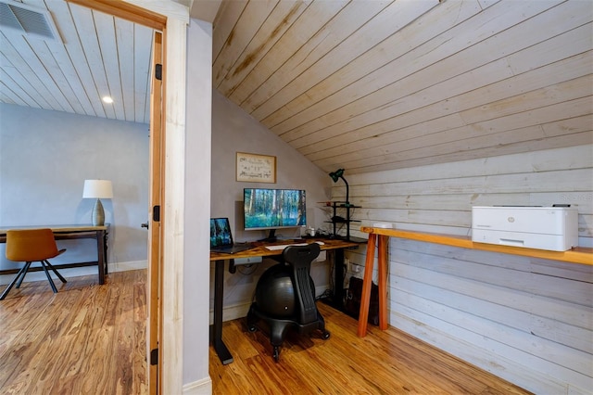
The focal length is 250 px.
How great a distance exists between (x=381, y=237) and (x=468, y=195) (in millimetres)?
769

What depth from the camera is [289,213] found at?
104 inches

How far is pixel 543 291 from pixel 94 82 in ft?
13.4

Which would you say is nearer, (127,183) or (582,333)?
(582,333)

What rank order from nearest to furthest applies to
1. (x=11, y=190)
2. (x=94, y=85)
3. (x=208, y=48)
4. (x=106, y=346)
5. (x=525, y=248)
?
(x=525, y=248) < (x=208, y=48) < (x=106, y=346) < (x=94, y=85) < (x=11, y=190)

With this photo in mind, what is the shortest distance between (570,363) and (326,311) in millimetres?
1800

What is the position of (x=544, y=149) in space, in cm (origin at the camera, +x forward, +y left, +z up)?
(155, -151, 29)

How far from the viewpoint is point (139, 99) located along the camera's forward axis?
3020 millimetres

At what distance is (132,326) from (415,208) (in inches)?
109

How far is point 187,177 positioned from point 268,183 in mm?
1367

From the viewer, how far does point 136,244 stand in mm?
3963

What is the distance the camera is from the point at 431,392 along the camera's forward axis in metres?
1.58

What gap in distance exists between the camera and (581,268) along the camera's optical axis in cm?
142

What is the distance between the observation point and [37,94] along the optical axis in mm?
2869

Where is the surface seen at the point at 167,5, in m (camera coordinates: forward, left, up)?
(1.37, 0.70, 1.04)

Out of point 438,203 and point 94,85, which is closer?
point 438,203

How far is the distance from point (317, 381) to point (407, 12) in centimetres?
219

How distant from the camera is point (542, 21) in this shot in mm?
1057

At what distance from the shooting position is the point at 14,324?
2262mm

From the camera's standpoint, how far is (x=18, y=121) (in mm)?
3271

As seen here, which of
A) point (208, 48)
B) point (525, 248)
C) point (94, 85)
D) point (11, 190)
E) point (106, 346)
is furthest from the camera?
point (11, 190)

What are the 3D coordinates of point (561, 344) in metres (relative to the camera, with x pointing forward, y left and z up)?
(1.49, -1.55, -0.86)

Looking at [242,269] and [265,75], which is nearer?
[265,75]
